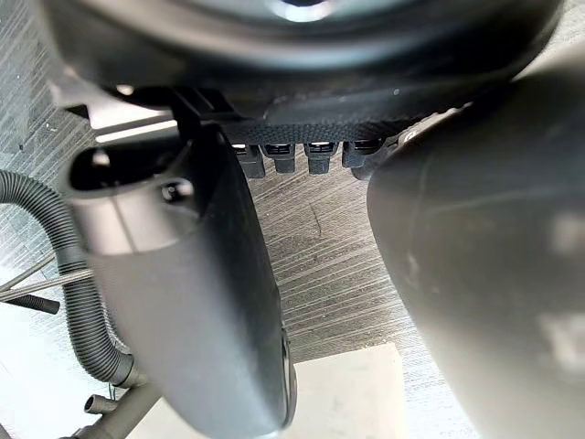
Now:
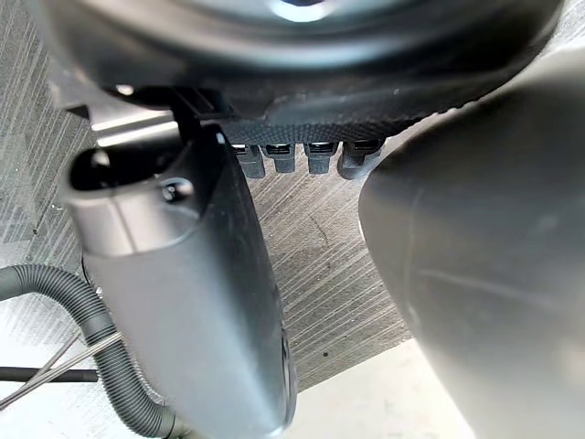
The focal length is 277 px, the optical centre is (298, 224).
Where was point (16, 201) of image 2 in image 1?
[9, 110]
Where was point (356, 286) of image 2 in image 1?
[335, 284]
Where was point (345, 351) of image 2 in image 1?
[308, 344]
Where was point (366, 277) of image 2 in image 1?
[347, 278]
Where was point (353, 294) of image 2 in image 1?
[330, 291]
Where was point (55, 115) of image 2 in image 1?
hidden
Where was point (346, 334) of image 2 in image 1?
[313, 328]
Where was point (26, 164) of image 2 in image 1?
[30, 74]
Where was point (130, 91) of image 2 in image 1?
on the gripper
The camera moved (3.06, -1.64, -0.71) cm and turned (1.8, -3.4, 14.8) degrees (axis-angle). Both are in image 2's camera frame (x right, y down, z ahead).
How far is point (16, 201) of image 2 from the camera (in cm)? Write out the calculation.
Same point in image 1: (9, 110)
Lens distortion: too large to triangulate
Estimated depth ~ 90.5 cm
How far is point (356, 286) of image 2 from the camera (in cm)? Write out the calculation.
Same point in image 1: (335, 284)
Lens distortion: small
Corrected for the turn = (335, 284) rotated by (-1.8, 3.4, -14.8) degrees = (368, 280)
Parallax in x = 368 - 356 = 12 px
Pixels from centre = 368 - 298 = 70 px
Depth = (focal length * move right - pixels from centre * move ahead) / parallax = (277 * 3.06 - 70 * (-0.71)) / 12 = (847.62 - (-49.7)) / 12 = 897.32 / 12 = 74.8 cm
